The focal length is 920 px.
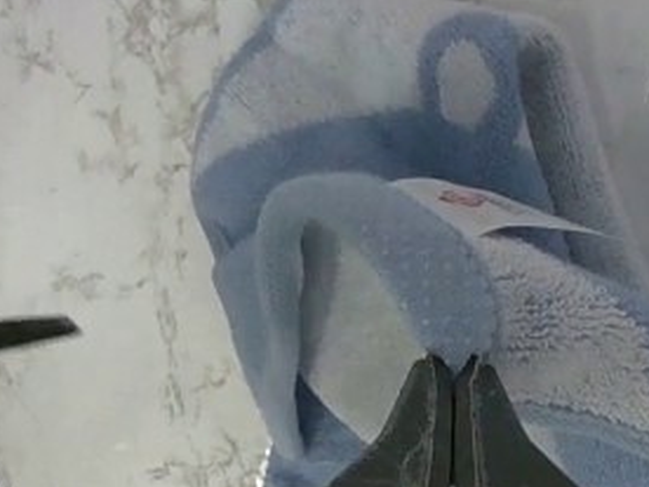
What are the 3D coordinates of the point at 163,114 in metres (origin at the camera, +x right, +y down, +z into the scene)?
(-0.057, -0.047, 0.347)

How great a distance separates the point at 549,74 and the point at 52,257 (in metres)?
0.264

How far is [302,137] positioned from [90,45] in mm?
135

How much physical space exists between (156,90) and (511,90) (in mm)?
167

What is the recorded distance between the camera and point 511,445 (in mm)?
104

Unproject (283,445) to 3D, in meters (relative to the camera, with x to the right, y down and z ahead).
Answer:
(-0.013, 0.066, 0.304)

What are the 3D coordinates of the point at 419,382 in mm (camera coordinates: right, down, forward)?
(14, 20, 132)

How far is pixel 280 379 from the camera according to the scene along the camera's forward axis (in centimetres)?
27.4

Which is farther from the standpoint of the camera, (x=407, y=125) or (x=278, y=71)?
(x=278, y=71)

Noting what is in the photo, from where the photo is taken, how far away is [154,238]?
1.205ft

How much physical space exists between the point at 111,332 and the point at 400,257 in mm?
268

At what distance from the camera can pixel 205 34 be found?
1.061 feet

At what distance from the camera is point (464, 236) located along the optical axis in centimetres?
15.5

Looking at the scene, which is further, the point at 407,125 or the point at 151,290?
the point at 151,290

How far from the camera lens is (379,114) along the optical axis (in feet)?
0.833

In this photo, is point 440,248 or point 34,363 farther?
point 34,363

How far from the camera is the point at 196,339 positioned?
0.362 meters

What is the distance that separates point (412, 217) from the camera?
0.157 m

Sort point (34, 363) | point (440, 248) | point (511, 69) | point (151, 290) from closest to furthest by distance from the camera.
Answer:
point (440, 248) → point (511, 69) → point (151, 290) → point (34, 363)

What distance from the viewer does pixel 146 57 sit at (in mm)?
348

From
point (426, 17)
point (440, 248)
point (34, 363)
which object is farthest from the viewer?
point (34, 363)

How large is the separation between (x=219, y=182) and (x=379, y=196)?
127mm

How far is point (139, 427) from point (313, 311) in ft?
0.603
